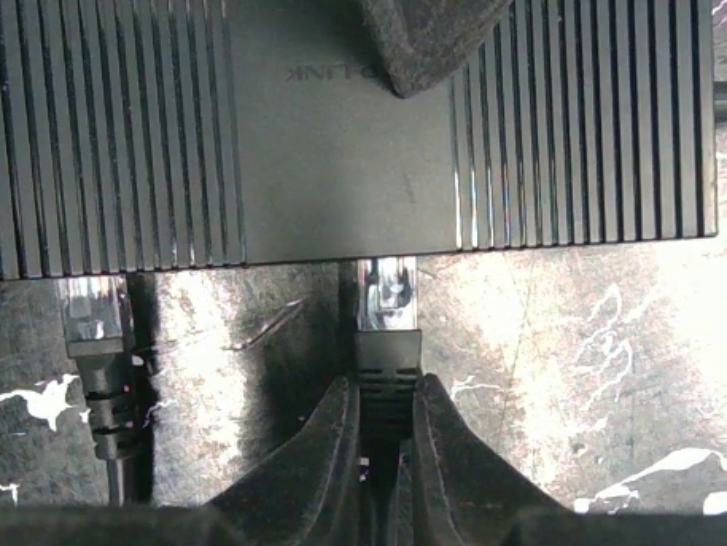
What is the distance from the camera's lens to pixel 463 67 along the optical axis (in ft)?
0.418

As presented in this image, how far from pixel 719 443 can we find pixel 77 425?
0.147 metres

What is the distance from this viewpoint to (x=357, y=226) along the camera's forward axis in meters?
0.127

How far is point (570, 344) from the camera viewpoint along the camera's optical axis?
0.155m

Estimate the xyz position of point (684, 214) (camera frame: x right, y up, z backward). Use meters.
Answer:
(0.060, 0.011, -0.127)

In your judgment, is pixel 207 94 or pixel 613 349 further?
pixel 613 349

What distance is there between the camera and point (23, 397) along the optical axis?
150 mm

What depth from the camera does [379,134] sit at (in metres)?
0.127

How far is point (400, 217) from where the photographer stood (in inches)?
5.01

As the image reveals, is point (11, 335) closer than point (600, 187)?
No

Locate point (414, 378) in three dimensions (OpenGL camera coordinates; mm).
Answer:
(10, -21, -136)

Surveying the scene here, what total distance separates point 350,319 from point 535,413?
4.7 centimetres

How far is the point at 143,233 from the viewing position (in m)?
0.126

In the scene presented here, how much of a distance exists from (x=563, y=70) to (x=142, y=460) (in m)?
0.117

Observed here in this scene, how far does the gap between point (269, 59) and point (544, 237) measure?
2.36 inches

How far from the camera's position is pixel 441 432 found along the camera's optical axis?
0.105 meters
